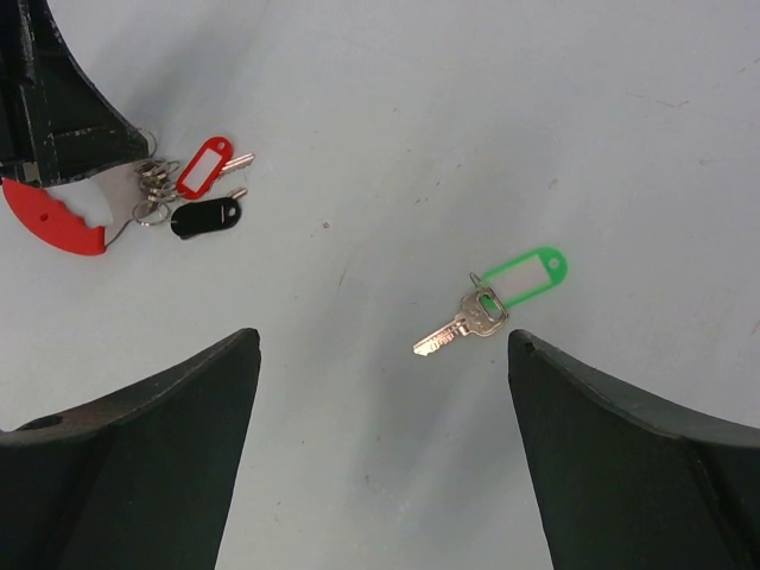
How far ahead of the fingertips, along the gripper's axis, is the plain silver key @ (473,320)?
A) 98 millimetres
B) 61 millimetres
B
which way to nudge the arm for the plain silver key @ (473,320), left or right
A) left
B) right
B
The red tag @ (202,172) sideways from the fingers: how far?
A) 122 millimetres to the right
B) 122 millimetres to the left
B
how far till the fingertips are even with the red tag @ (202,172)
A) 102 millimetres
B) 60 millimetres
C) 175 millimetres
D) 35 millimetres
C
